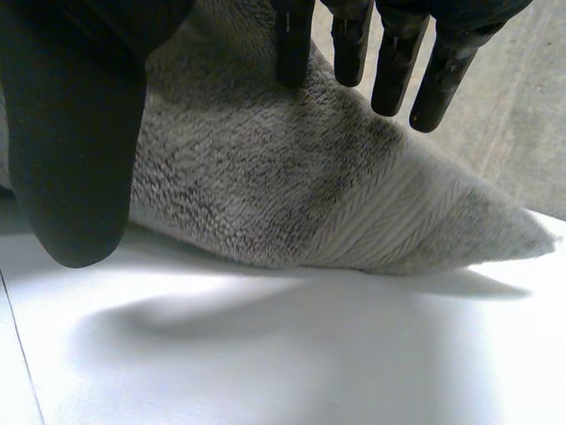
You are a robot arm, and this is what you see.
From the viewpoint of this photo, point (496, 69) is 0.47 meters away.
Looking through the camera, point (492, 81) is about 0.48 meters away.
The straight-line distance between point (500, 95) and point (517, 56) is 0.05 meters.
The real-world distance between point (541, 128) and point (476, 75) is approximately 0.11 meters.
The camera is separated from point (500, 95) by 0.47 meters.
